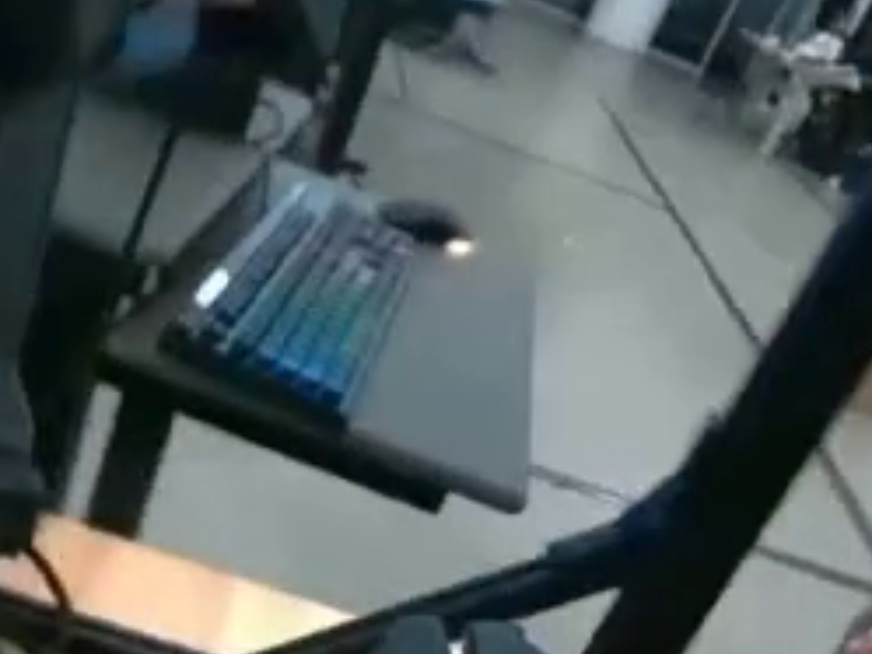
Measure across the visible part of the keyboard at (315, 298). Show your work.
Real size: about 15.1 cm
Opposite edges: (226, 257), (385, 331)
Size in the image = sqrt((385 - 226)^2 + (331 - 257)^2) = 175 px
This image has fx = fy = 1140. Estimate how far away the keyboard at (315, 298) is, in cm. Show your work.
Distance from the camera = focal length * real size / size in the image = 1140 * 15.1 / 175 = 98.4 cm
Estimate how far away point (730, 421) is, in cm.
51.8
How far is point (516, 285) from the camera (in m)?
1.291
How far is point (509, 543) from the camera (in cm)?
251.3
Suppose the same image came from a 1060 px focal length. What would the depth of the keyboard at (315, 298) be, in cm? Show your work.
Distance from the camera = focal length * real size / size in the image = 1060 * 15.1 / 175 = 91.5 cm
